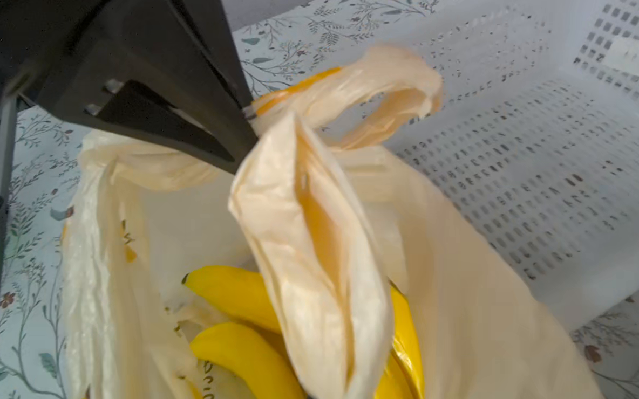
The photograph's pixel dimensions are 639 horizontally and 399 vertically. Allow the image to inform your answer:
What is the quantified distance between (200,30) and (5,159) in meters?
0.519

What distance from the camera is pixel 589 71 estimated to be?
1.285 feet

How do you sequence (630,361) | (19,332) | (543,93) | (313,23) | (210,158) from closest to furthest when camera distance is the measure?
(210,158) → (630,361) → (19,332) → (543,93) → (313,23)

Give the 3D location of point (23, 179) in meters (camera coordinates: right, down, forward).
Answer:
(-0.357, -0.024, 0.455)

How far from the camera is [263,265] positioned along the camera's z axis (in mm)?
81

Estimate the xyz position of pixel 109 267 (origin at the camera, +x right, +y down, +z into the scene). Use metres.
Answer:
(-0.085, 0.025, 0.152)

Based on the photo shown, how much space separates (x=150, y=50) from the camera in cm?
10.4

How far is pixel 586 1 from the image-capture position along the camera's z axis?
0.375 metres

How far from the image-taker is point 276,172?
0.081 metres

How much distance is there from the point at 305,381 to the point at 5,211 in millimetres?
495

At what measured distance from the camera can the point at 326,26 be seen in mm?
573

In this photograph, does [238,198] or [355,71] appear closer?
[238,198]

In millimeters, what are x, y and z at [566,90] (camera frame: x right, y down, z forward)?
(287, -118, 403)

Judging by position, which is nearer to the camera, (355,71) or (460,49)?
(355,71)

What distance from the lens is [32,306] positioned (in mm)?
346

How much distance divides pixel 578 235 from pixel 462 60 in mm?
195

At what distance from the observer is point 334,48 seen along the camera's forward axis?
534 mm

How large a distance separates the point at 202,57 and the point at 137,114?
3.7 cm

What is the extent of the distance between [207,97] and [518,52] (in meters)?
0.403

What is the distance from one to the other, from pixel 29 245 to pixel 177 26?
0.391 metres

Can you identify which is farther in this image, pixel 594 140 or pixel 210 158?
pixel 594 140

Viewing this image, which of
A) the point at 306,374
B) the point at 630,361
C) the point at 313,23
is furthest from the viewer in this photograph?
the point at 313,23

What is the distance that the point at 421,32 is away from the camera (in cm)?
33.8
